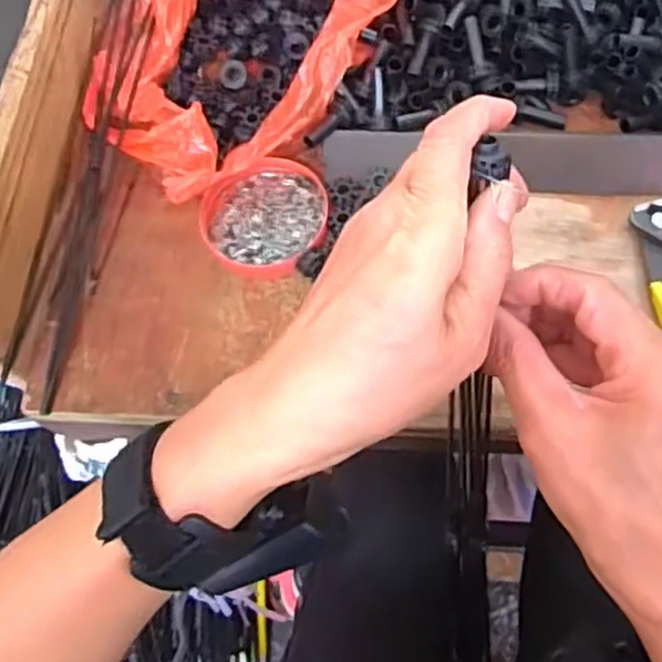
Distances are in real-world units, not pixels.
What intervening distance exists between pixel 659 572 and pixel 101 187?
407 millimetres

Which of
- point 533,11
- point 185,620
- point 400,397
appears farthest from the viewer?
point 185,620

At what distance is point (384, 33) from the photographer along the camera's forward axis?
18.11 inches

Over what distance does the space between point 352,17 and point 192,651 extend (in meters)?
0.876

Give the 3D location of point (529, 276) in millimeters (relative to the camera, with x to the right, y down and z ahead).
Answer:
(79, -22, 279)

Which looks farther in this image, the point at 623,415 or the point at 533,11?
the point at 533,11

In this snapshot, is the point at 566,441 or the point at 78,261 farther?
the point at 78,261

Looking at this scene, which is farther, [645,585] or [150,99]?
[150,99]

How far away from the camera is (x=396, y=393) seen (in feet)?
0.789

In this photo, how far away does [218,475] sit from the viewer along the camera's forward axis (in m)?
0.249

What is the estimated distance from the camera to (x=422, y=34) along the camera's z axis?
458 millimetres

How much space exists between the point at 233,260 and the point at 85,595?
0.793 ft

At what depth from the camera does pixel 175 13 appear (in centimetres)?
47.9

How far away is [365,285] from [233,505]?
0.089 metres

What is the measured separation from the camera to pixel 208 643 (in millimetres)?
1019

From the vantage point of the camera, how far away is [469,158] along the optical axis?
0.250 metres

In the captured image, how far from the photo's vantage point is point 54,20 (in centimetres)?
46.1

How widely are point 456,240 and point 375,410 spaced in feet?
0.207

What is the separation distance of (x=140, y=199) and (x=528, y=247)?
261 millimetres

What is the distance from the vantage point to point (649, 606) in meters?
0.259

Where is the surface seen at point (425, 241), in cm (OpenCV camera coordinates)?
(3.1, -2.9, 23.3)

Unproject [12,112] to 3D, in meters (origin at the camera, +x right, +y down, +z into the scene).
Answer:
(-0.181, -0.126, 0.425)

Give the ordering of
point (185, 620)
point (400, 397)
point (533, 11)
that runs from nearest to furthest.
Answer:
point (400, 397) < point (533, 11) < point (185, 620)
